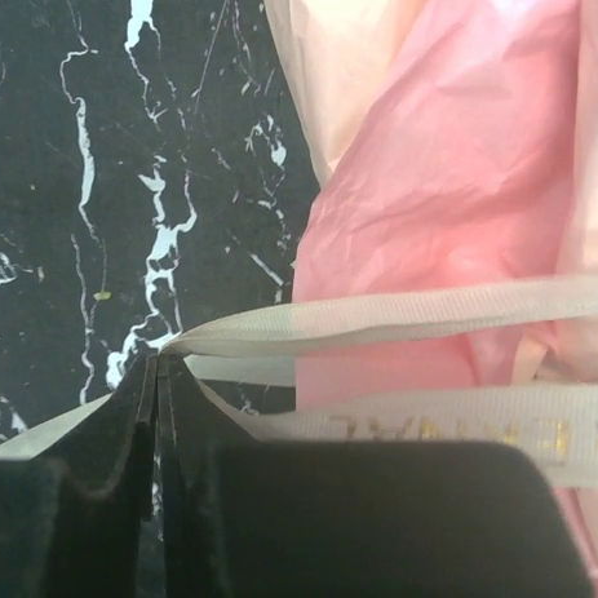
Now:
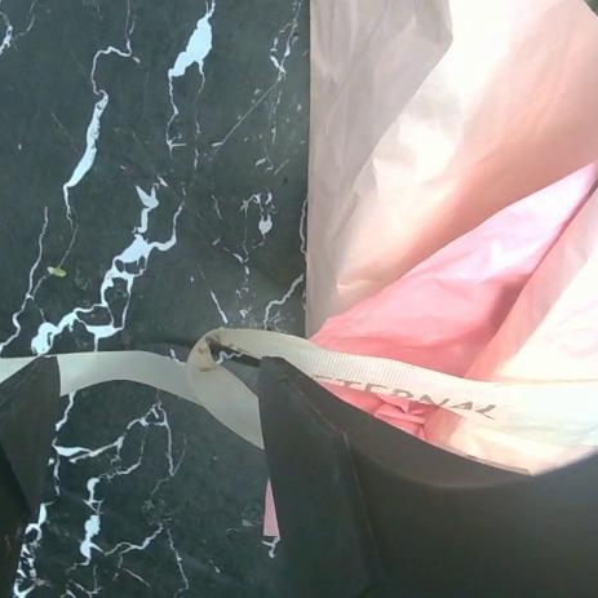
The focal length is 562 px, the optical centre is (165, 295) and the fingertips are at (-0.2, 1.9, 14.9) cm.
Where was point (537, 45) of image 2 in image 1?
out of view
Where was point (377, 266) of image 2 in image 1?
[357, 118]
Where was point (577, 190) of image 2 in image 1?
out of view
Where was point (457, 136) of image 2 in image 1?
out of view
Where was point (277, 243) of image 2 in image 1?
[299, 169]
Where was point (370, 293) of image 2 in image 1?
[356, 147]
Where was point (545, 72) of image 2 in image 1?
out of view
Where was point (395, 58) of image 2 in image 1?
out of view
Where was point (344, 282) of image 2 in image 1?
[333, 156]
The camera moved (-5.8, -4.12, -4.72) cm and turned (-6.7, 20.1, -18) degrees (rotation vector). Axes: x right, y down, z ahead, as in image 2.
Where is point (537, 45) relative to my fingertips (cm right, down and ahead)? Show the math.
In image 1: out of view, so can't triangulate
Depth by eye ≈ 15.8 cm
Right of the camera ≈ 10.6 cm
Down from the camera ≈ -7.1 cm
From the fingertips = (right, down, depth) - fingertips = (10.6, -7.1, 15.8) - (-0.2, 1.9, 14.9) = (10.8, -9.0, 0.9) cm
Would closing now pinch that exact spot? no
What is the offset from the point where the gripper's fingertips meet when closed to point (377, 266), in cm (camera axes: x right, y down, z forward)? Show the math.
In image 1: (357, 118)
Lens distortion: small
Without the rotation = (357, 118) rotated by (6.7, -20.1, 18) degrees = (212, 96)
Shift in y = 96 - 266 = -170 px
Pixels from centre = 96 - 295 = -199 px
Depth = (focal length * move down - pixels from centre * move ahead) / shift = (562 * (-4.12) - (-199) * (-4.72)) / (-170) = (-2315.44 - 939.28) / (-170) = -3254.72 / (-170) = 19.1 cm
Right of the camera = (x - centre x) * depth / focal length = (377 - 165) * 19.1 / 562 = 7.2 cm
Down from the camera = (y - centre y) * depth / focal length = (266 - 295) * 19.1 / 562 = -1.0 cm
From the fingertips = (right, down, depth) - fingertips = (7.2, -1.0, 19.1) - (-0.2, 1.9, 14.9) = (7.4, -2.9, 4.2) cm
Would closing now pinch that exact spot? no
